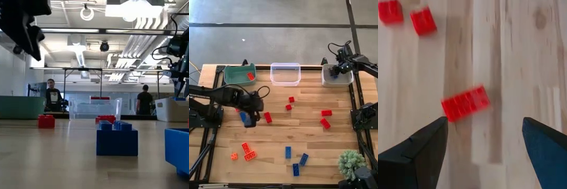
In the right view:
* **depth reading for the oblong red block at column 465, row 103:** 24 cm
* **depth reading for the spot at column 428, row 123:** 26 cm
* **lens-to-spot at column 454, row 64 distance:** 27 cm
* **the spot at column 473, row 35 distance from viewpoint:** 28 cm
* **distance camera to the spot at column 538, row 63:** 27 cm
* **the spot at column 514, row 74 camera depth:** 27 cm
